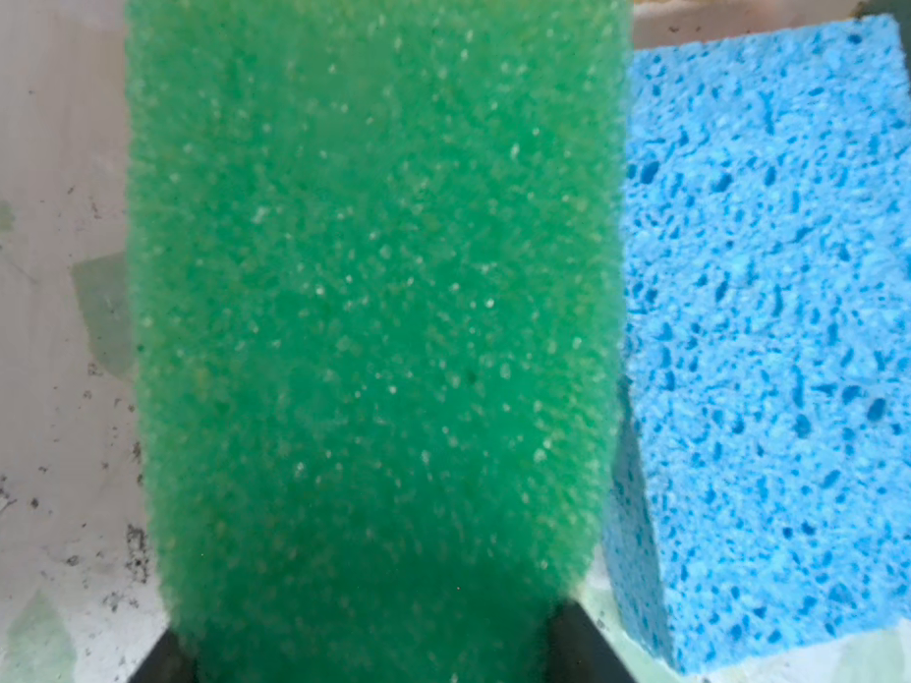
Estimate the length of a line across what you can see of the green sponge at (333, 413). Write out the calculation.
Real size ≈ 6.4 cm
Endpoints: (139, 415), (615, 411)
Apparent size = √((615 - 139)² + (415 - 411)²) = 476 px
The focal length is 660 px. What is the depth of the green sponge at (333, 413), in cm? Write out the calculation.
Distance from the camera = focal length · real size / apparent size = 660 · 6.4 / 476 = 8.9 cm
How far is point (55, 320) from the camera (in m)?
0.158
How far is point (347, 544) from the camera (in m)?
0.086
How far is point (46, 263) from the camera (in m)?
0.159
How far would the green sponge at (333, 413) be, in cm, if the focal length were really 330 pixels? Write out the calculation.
Distance from the camera = focal length · real size / apparent size = 330 · 6.4 / 476 = 4.4 cm
